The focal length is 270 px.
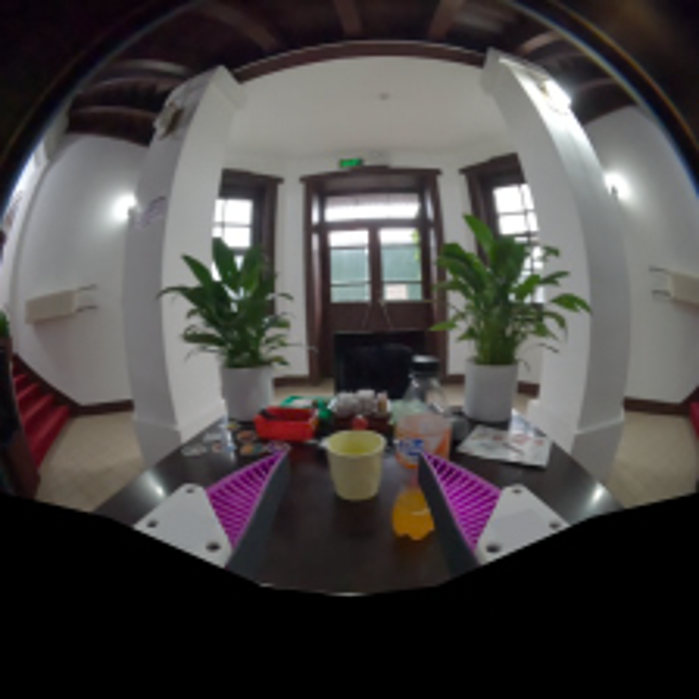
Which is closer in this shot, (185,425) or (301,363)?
(185,425)

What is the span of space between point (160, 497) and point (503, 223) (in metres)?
3.930

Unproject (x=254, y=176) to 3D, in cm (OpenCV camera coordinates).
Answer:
(-133.0, -235.6, 302.0)

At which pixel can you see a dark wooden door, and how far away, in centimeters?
(372, 266), 369.0 centimeters

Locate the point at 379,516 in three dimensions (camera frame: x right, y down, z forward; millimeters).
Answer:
(42, 257, 357)

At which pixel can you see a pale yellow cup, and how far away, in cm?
(357, 463), 38.1 cm

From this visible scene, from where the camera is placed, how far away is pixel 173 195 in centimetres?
106.8

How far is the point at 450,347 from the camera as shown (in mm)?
3442

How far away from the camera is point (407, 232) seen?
358.9 cm

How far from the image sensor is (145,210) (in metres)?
1.076

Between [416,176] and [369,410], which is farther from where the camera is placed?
[416,176]

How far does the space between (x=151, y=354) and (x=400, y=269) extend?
128.84 inches

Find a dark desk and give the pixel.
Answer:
(313, 532)

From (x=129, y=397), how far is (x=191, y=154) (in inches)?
121.81

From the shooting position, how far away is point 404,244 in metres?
3.624

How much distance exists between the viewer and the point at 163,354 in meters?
1.166

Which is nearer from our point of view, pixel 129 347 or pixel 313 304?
pixel 129 347

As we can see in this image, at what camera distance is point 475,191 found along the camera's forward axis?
9.379ft

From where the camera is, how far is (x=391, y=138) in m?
2.663

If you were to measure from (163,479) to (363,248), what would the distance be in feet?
12.231
